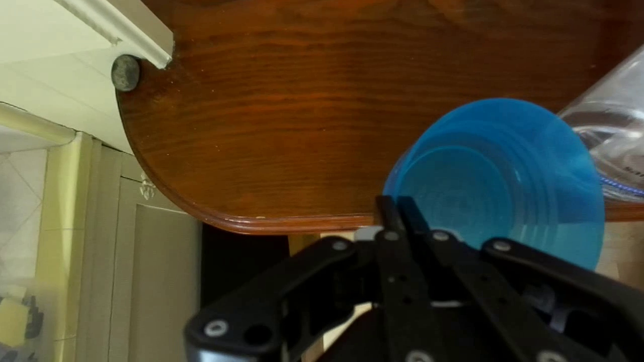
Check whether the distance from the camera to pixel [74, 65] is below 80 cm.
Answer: Yes.
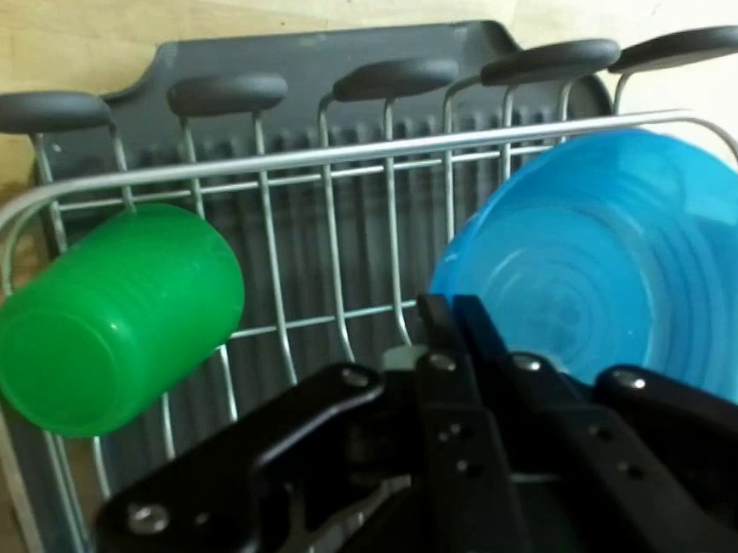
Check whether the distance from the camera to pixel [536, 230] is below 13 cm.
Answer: No.
